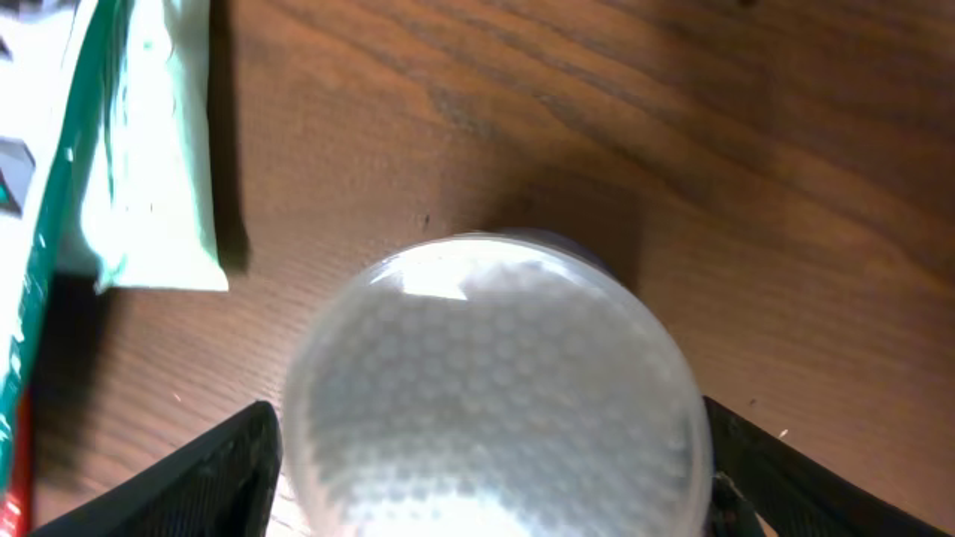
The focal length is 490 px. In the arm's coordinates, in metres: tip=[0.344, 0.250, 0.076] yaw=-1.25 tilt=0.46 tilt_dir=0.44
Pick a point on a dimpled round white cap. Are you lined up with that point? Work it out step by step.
Dimpled round white cap: at (493, 409)
Going straight down, the gripper lands at: (472, 442)
Gap right in the image ≈ 0.004 m
Gap up in the image ≈ 0.007 m
Image right, in the arm's axes = (cos(yaw), sin(yaw)) = (cos(-1.25), sin(-1.25)) = (0.315, -0.949)
Image up, in the arm's axes = (-sin(yaw), cos(yaw)) = (0.949, 0.315)
Move = gap right · image right + gap up · image up = 0.004 · (0.315, -0.949) + 0.007 · (0.949, 0.315) = (0.008, -0.002) m
New position = tip + move = (0.344, 0.250) + (0.008, -0.002) = (0.352, 0.248) m
Length of the move = √(0.008² + (-0.002)²) = 0.008 m
Lined up (within 0.02 m)? 0.008 < 0.02, so yes
